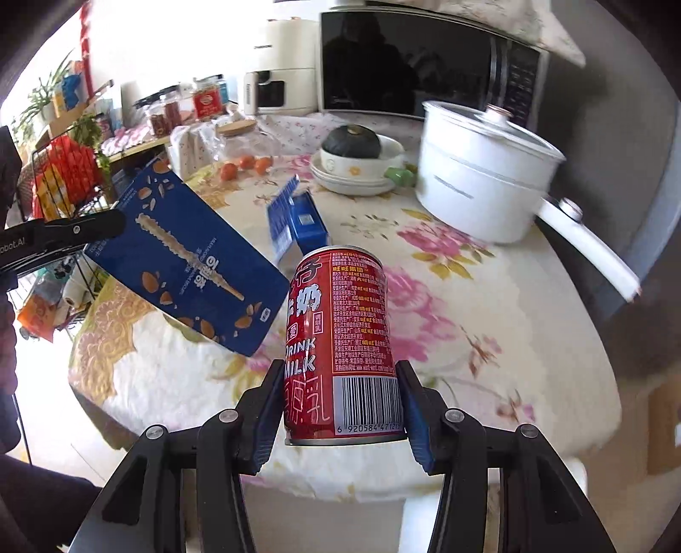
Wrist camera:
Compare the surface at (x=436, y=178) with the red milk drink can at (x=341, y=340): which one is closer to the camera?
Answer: Between the surface at (x=436, y=178) and the red milk drink can at (x=341, y=340), the lens is nearest to the red milk drink can at (x=341, y=340).
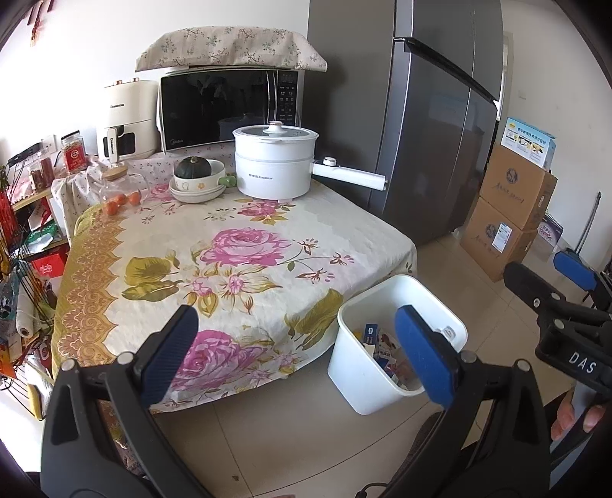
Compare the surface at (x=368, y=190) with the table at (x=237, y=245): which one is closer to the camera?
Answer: Between the surface at (x=368, y=190) and the table at (x=237, y=245), the lens is nearest to the table at (x=237, y=245).
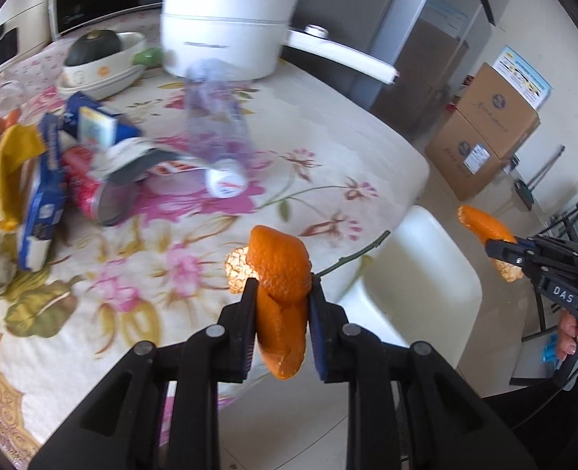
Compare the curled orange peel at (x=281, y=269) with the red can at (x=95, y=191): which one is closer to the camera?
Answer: Between the curled orange peel at (x=281, y=269) and the red can at (x=95, y=191), the lens is nearest to the curled orange peel.
